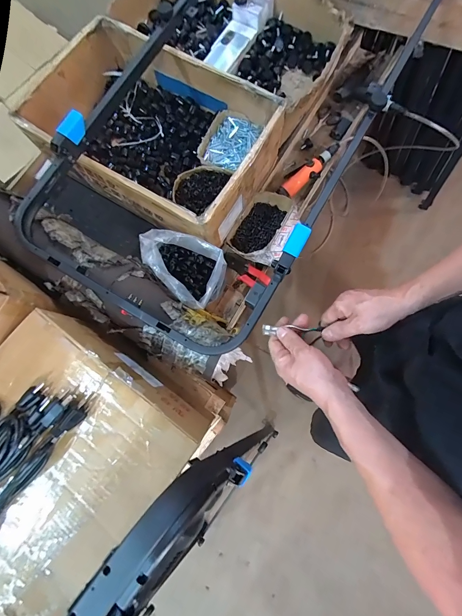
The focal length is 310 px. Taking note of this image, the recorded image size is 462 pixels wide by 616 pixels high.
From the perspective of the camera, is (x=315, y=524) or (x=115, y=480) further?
(x=315, y=524)

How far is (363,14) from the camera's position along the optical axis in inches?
31.55

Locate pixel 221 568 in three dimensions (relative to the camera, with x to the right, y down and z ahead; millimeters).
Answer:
(-38, 1009, 1227)

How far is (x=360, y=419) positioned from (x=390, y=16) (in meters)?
1.02

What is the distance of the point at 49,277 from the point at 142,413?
0.33 meters

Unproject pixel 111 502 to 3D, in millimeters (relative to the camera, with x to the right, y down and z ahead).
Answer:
(-167, 270, 436)

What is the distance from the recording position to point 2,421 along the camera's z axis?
0.45 m

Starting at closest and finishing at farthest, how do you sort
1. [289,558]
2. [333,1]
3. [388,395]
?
[388,395] → [333,1] → [289,558]

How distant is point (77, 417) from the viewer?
451 mm

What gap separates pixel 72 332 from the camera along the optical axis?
499mm

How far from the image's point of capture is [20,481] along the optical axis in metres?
0.44

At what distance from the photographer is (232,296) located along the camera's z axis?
2.574 feet

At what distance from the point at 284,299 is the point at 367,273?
16.48 inches

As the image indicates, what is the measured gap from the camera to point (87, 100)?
783 mm

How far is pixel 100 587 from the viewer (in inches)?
12.23

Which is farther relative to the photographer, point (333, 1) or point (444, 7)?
point (333, 1)

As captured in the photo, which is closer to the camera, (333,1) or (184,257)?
(184,257)

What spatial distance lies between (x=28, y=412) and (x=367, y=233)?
4.594 ft

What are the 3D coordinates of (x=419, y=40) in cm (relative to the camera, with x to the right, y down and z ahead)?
(51.8, -73.5, 81.5)

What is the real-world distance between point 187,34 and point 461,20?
2.392 feet

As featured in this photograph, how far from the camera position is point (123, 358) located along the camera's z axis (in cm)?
57.2

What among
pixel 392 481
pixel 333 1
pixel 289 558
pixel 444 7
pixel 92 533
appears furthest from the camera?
pixel 289 558

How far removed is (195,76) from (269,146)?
25.8 cm
